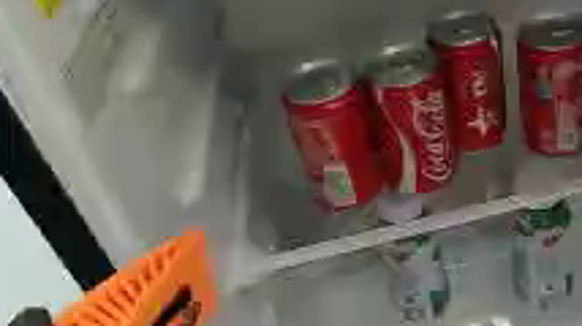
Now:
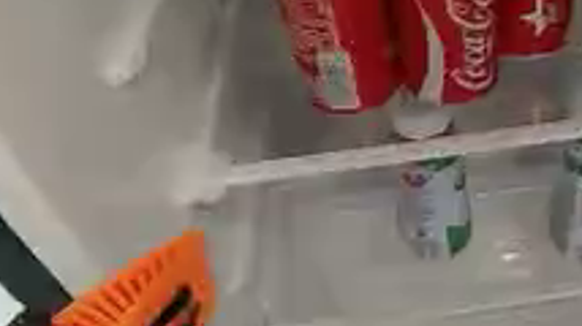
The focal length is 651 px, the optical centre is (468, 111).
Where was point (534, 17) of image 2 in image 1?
[478, 123]
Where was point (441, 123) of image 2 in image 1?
[417, 208]
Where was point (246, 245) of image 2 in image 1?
[271, 323]
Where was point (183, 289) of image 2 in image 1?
on the gripper
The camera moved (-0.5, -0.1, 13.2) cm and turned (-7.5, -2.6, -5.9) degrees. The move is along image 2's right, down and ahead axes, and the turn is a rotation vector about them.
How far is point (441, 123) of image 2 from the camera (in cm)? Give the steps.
Match in image 1: (417, 208)
Lens distortion: small
Without the rotation = (417, 208) rotated by (7.5, 2.6, 5.9) degrees = (442, 118)
Shift in y = 118 − 123 = -5 px, too small to triangulate
Estimated depth ≈ 40.9 cm
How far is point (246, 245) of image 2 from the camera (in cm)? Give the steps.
Match in image 1: (271, 323)
Lens distortion: small
Without the rotation = (271, 323) rotated by (7.5, 2.6, 5.9) degrees = (293, 211)
Shift in x = 293 − 246 = 47 px
Pixels from centre = 293 − 468 = -175 px
Depth = (focal length × move right − pixels from centre × move ahead) / shift = (651 × (-0.5) − (-175) × 13.2) / 47 = (-325.5 − (-2310)) / 47 = 1984.5 / 47 = 42.2 cm
